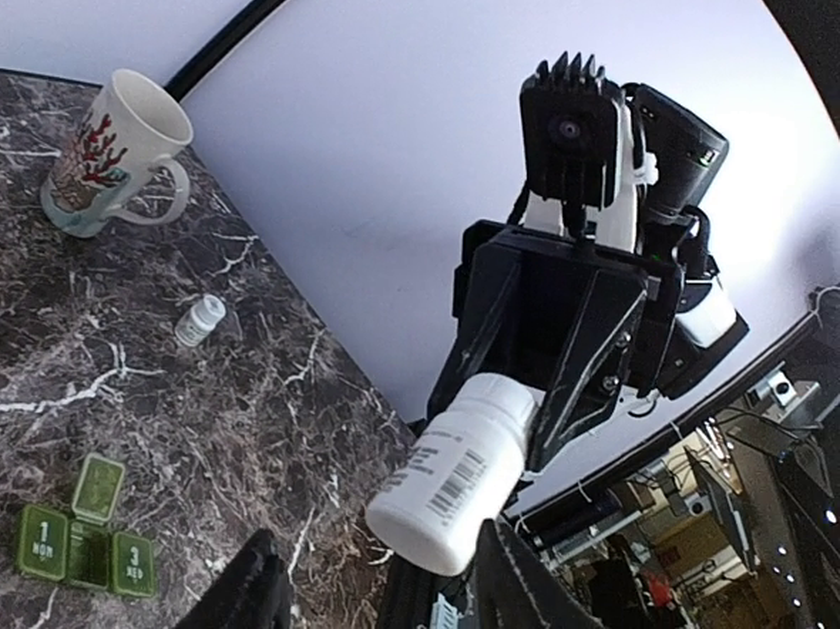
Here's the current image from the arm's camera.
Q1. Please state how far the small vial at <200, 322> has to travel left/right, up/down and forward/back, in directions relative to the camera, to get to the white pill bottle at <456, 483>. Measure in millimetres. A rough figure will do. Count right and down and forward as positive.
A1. (181, 21, -310)

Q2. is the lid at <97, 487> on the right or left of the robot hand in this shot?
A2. left

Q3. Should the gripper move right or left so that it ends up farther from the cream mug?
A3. right

